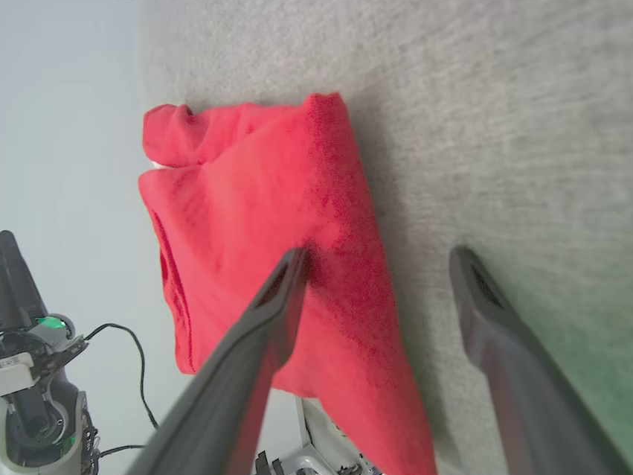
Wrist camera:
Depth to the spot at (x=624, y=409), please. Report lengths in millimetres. 66
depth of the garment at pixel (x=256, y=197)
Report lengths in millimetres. 146
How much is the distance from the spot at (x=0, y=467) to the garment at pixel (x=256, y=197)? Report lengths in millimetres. 313
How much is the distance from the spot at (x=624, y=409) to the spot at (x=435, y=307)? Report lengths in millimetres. 50
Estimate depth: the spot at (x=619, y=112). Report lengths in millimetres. 53
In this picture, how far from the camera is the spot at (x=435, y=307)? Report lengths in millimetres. 103
